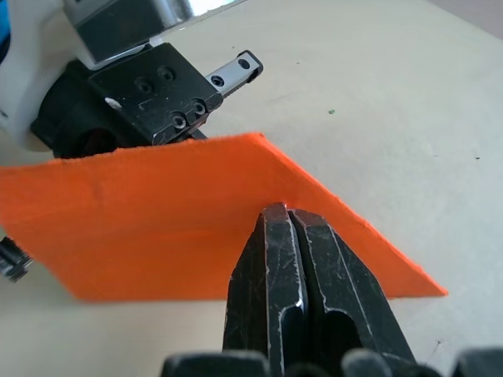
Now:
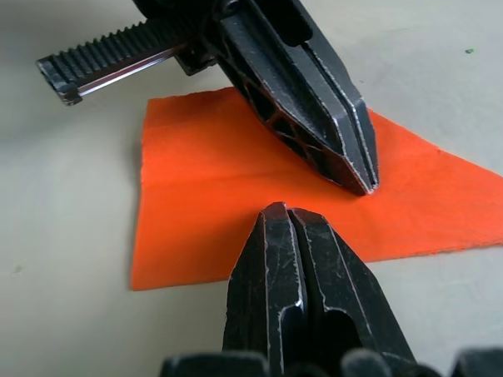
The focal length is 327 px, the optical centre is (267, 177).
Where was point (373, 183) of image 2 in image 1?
hidden
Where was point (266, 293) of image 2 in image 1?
on the gripper
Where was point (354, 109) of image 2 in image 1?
hidden
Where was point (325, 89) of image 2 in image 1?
hidden
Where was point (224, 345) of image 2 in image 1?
on the gripper
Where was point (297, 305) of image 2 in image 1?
on the gripper
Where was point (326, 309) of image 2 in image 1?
on the gripper
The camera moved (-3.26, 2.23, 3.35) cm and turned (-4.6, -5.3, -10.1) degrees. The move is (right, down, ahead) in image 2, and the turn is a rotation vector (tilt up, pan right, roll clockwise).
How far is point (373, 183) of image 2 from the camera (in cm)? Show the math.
Same point in image 1: hidden, so can't triangulate
Depth by eye ≈ 10.7 cm
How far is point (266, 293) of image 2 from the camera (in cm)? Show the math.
Same point in image 1: it moves with the camera, so can't triangulate
Depth by eye ≈ 6.0 cm
